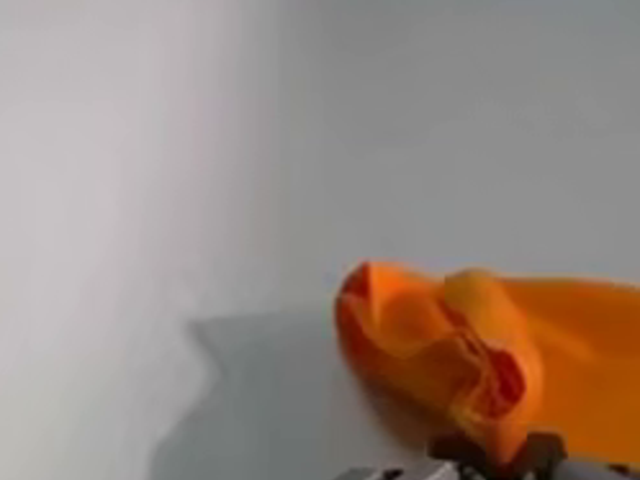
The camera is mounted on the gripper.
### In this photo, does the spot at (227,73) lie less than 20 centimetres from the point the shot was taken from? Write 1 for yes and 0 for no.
0

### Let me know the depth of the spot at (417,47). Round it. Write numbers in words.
forty-seven centimetres

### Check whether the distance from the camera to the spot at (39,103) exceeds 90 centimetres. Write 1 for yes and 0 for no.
0

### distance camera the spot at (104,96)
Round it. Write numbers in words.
forty-one centimetres

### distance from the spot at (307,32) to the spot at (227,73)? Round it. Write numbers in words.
seven centimetres

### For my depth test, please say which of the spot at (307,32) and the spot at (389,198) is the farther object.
the spot at (307,32)

